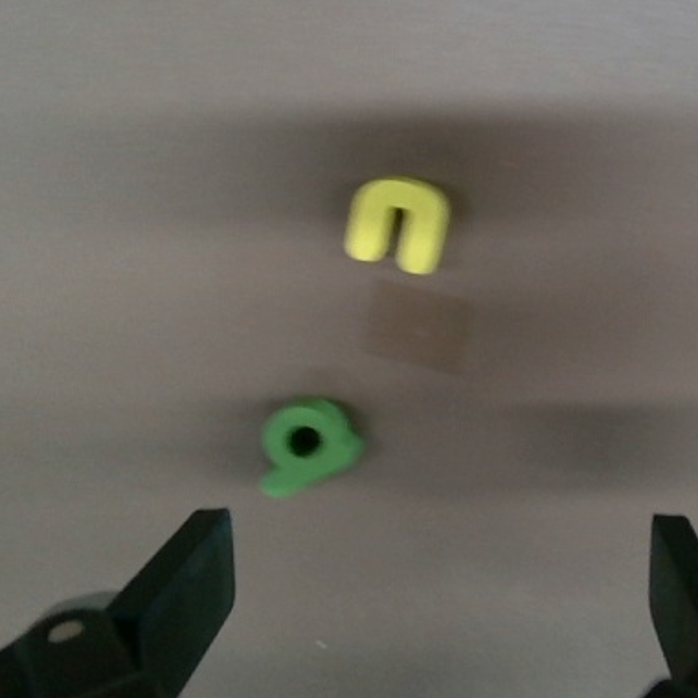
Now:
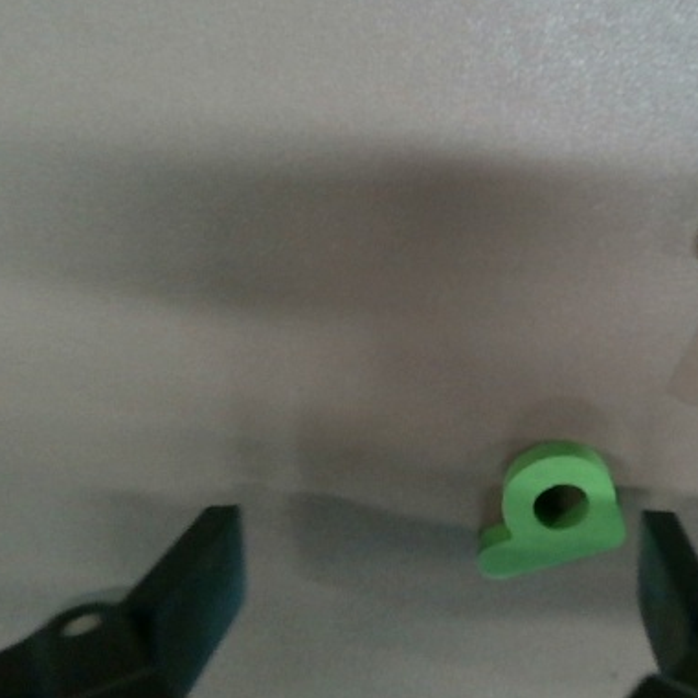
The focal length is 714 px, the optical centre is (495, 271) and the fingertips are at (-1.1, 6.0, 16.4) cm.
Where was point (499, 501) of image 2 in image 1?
[263, 445]
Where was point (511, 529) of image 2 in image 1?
[276, 462]
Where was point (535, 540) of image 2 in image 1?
[294, 467]
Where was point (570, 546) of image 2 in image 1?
[318, 468]
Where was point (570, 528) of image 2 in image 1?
[314, 455]
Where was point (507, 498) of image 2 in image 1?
[267, 442]
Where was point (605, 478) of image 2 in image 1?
[332, 418]
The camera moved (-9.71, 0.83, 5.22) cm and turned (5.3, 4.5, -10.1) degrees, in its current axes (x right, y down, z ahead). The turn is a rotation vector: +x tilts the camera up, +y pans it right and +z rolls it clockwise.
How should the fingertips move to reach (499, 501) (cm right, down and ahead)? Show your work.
In image 1: (263, 445)
Lens distortion: small
Corrected for the turn = (263, 445) rotated by (-5.3, -4.5, 10.1) degrees = (158, 472)
Shift in x = 158 − 499 = -341 px
Pixels from centre = 158 − 495 = -337 px
Depth = (focal length × move right − pixels from centre × move ahead) / shift = (714 × (-9.71) − (-337) × 5.22) / (-341) = (-6932.94 − (-1759.14)) / (-341) = -5173.8 / (-341) = 15.2 cm
Right of the camera = (x − centre x) × depth / focal length = (499 − 495) × 15.2 / 714 = 0.1 cm
Down from the camera = (y − centre y) × depth / focal length = (501 − 271) × 15.2 / 714 = 4.9 cm
Offset = (right, down, depth) − fingertips = (0.1, 4.9, 15.2) − (-1.1, 6.0, 16.4) = (1.2, -1.1, -1.2) cm
Would the fingertips close on that exact spot? maybe
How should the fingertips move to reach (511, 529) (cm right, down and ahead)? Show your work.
In image 1: (276, 462)
Lens distortion: small
Corrected for the turn = (276, 462) rotated by (-5.3, -4.5, 10.1) degrees = (168, 492)
Shift in x = 168 − 511 = -343 px
Pixels from centre = 168 − 495 = -327 px
Depth = (focal length × move right − pixels from centre × move ahead) / shift = (714 × (-9.71) − (-327) × 5.22) / (-343) = (-6932.94 − (-1706.94)) / (-343) = -5226 / (-343) = 15.2 cm
Right of the camera = (x − centre x) × depth / focal length = (511 − 495) × 15.2 / 714 = 0.3 cm
Down from the camera = (y − centre y) × depth / focal length = (529 − 271) × 15.2 / 714 = 5.5 cm
Offset = (right, down, depth) − fingertips = (0.3, 5.5, 15.2) − (-1.1, 6.0, 16.4) = (1.4, -0.5, -1.2) cm
Would the fingertips close on that exact spot? yes
